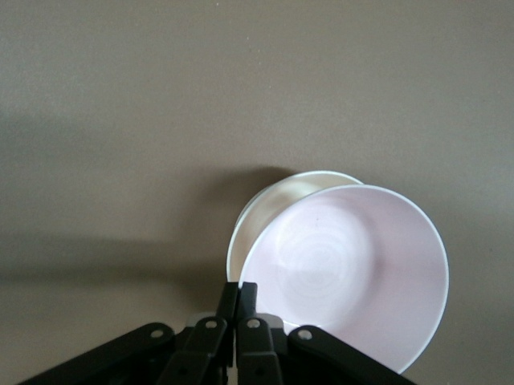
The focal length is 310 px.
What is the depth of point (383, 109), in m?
0.24
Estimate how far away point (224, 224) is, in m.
0.23
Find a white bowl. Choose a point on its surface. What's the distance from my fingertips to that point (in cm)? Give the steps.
Where the fingertips would meet: at (239, 313), depth ~ 16.4 cm
White bowl: at (279, 196), depth ~ 20.8 cm
Forward = object depth - fingertip depth = 20.8 - 16.4 = 4.4 cm
Right of the fingertips ~ 2.3 cm
Down from the fingertips ~ -6.2 cm
Straight-line distance = sqrt(forward**2 + right**2 + down**2) = sqrt(4.4**2 + 2.3**2 + (-6.2)**2) = 7.9 cm
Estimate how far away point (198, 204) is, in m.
0.22
